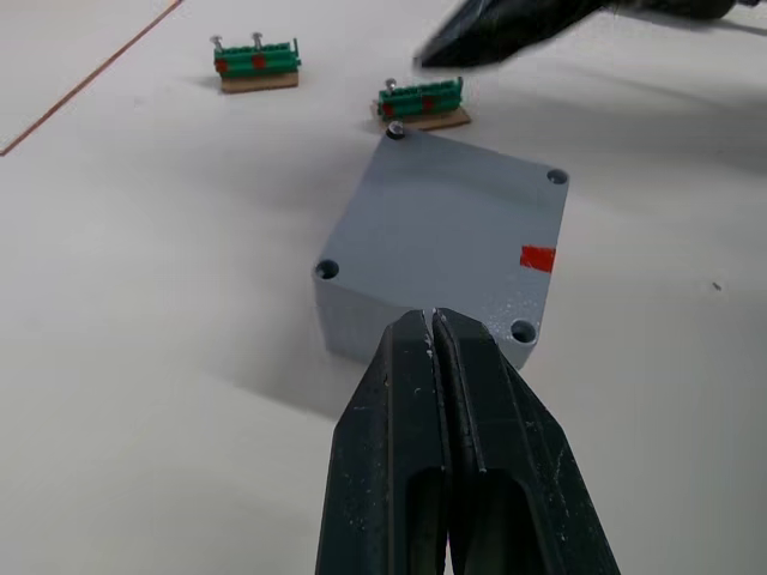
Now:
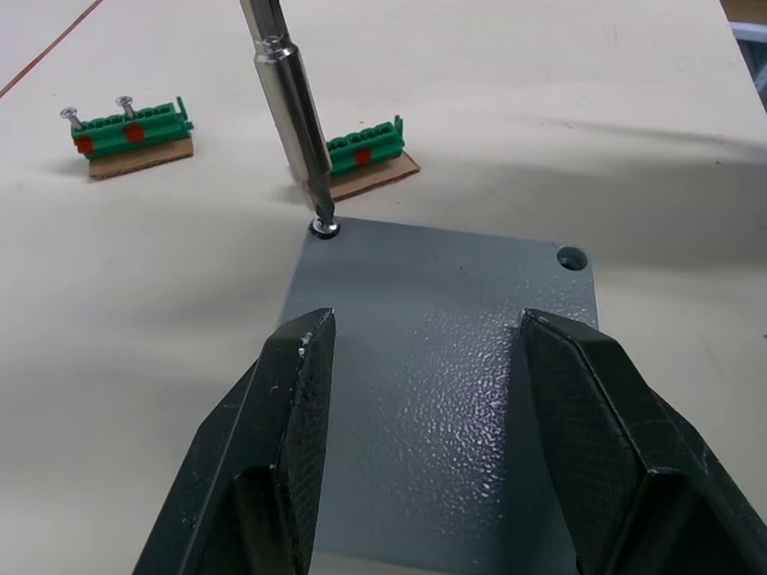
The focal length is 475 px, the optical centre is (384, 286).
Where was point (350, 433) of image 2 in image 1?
[392, 245]
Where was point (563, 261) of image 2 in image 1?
[551, 179]
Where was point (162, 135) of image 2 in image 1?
[278, 67]
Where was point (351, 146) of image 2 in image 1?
[420, 94]
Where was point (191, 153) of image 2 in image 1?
[296, 84]
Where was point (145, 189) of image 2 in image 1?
[260, 106]
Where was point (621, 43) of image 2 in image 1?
[670, 41]
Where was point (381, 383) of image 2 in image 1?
[415, 224]
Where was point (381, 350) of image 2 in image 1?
[418, 207]
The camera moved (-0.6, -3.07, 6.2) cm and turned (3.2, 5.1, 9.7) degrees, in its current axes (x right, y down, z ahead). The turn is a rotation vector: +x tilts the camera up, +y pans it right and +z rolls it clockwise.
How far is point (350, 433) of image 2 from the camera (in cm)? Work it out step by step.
Same point in image 1: (392, 245)
Lens distortion: small
Without the rotation = (392, 245) rotated by (-3.2, -5.1, -9.7) degrees = (345, 274)
Shift in y = 274 − 433 = -159 px
Pixels from centre = 274 − 286 = -12 px
Depth = (focal length × move down − pixels from centre × move ahead) / shift = (475 × (-3.07) − (-12) × 6.2) / (-159) = (-1458.25 − (-74.4)) / (-159) = -1383.85 / (-159) = 8.7 cm
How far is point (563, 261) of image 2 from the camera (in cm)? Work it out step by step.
Same point in image 1: (551, 179)
Lens distortion: small
Without the rotation = (551, 179) rotated by (-3.2, -5.1, -9.7) degrees = (486, 187)
Shift in x = 486 − 563 = -77 px
Pixels from centre = 486 − 384 = 102 px
Depth = (focal length × move right − pixels from centre × move ahead) / shift = (475 × (-0.6) − 102 × 6.2) / (-77) = (-285 − 632.4) / (-77) = -917.4 / (-77) = 11.9 cm
